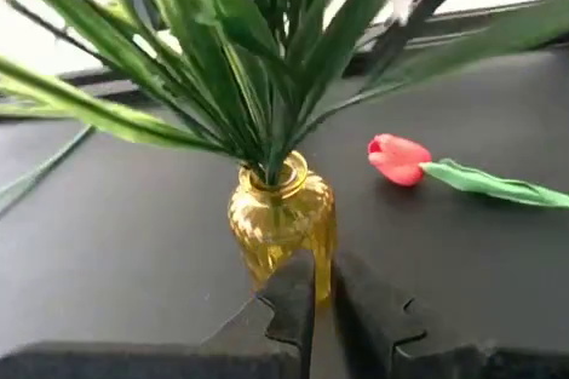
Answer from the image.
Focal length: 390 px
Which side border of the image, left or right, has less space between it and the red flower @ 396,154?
right
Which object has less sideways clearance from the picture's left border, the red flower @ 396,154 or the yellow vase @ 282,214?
the yellow vase
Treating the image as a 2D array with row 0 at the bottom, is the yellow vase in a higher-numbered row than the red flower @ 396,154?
no
